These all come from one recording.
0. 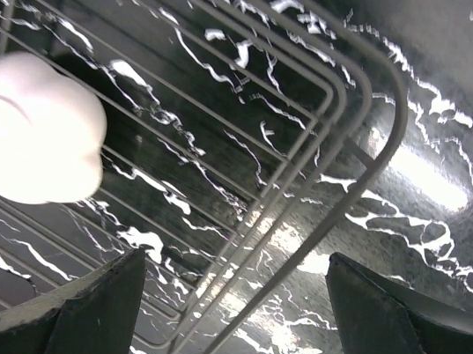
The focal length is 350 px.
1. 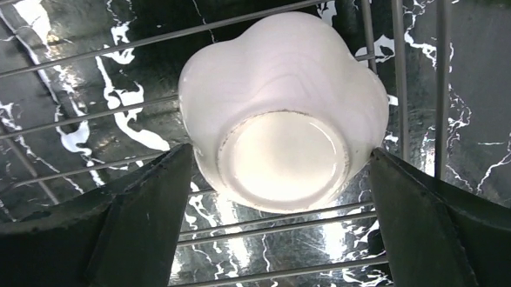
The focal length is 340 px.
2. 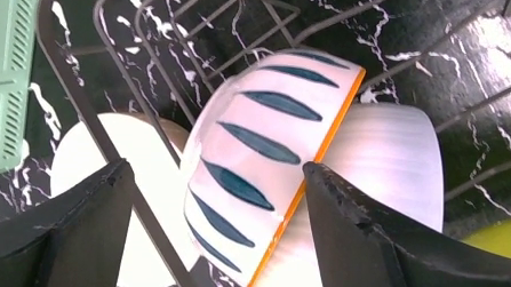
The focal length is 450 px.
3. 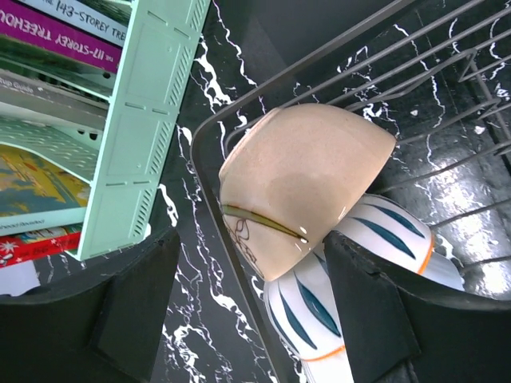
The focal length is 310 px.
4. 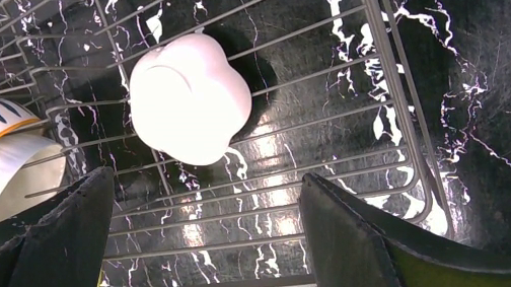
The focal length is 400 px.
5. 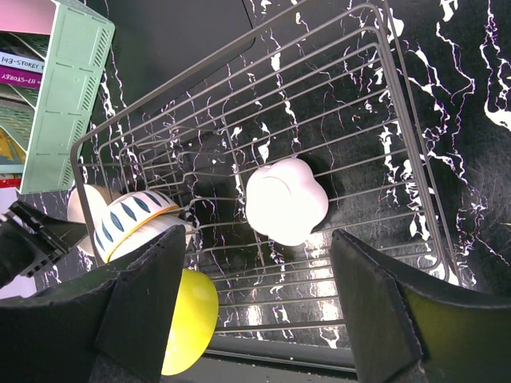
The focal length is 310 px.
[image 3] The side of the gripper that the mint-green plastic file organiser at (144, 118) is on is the left.
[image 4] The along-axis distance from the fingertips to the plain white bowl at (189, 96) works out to 10 cm.
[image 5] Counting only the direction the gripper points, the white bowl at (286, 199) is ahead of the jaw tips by 12 cm.
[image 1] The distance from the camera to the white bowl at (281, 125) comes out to 12 cm.
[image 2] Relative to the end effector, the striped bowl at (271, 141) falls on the right.
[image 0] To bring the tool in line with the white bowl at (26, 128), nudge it left.
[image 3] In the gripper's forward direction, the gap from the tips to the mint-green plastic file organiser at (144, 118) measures 17 cm.
